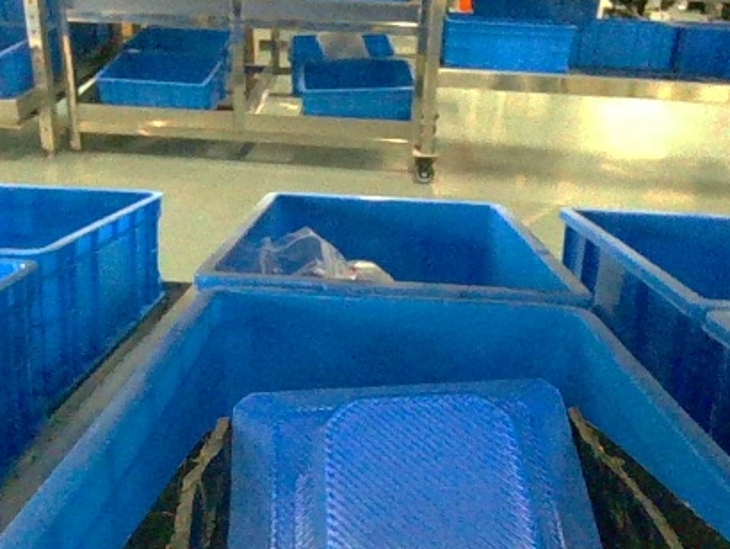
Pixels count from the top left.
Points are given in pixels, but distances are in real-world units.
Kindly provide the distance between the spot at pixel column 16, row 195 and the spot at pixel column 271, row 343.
Approximately 0.646 meters

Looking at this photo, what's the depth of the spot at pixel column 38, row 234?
Approximately 1.059 meters

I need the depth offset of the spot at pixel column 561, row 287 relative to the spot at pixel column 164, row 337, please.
Approximately 0.190 meters

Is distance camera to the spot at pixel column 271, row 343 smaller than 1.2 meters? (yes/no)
Yes

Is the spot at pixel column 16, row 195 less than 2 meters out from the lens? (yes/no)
Yes

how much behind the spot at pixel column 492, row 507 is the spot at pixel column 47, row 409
Approximately 0.608 meters

